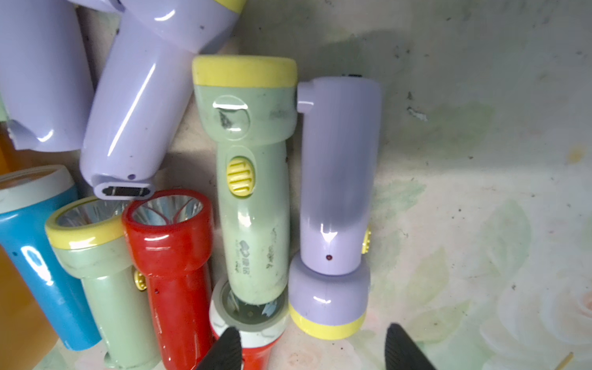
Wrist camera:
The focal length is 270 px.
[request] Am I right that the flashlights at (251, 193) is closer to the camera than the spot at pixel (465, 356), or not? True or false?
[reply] true
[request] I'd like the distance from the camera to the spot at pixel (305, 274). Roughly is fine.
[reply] ~139 millimetres
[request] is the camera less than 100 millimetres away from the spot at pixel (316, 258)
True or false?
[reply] false
